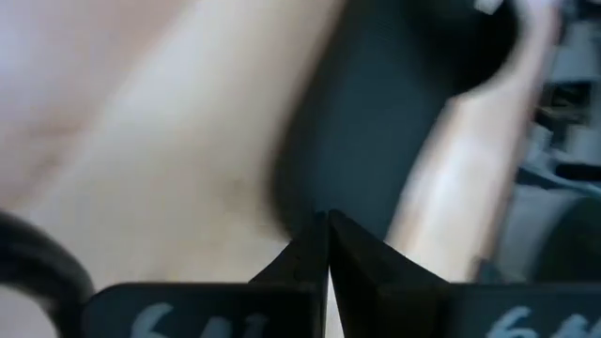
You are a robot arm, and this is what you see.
Can you tell how far the spot at pixel (389,117) is from the camera? Measure in cm. Answer in a sentence. Answer: Looking through the camera, the spot at pixel (389,117) is about 19.4 centimetres away.
Is the spot at pixel (395,19) more distant from the camera than 40 centimetres? Answer: no
please estimate depth for the spot at pixel (495,98)
Measure in cm. Answer in a sentence. Answer: The distance from the camera to the spot at pixel (495,98) is 30.7 centimetres.
Of the two, the spot at pixel (399,59) and the spot at pixel (64,299), which one is farther back? Answer in a sentence. Answer: As for the spot at pixel (399,59) and the spot at pixel (64,299), the farther away is the spot at pixel (399,59).
Is the spot at pixel (267,214) or the spot at pixel (551,216) the nearer one? Answer in a sentence. Answer: Measured from the camera, the closer of the spot at pixel (267,214) and the spot at pixel (551,216) is the spot at pixel (267,214).
Measure the straight-line distance from the spot at pixel (399,59) to the spot at pixel (389,117). Measure in cm. Answer in a sentence. Answer: The segment joining the spot at pixel (399,59) and the spot at pixel (389,117) has a length of 3.8 centimetres.
